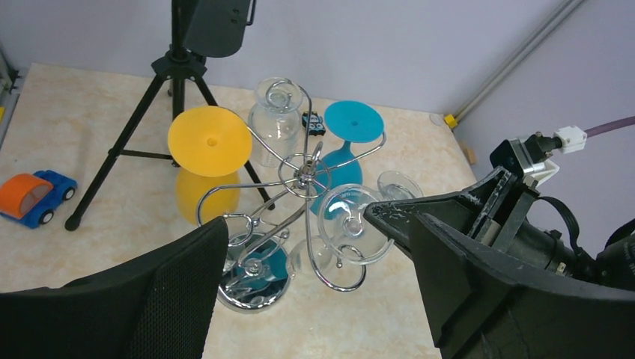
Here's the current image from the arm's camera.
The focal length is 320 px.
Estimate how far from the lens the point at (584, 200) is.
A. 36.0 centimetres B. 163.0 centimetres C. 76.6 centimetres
C.

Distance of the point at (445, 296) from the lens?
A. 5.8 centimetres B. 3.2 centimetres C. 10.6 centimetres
C.

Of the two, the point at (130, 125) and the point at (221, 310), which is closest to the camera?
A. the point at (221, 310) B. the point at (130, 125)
B.

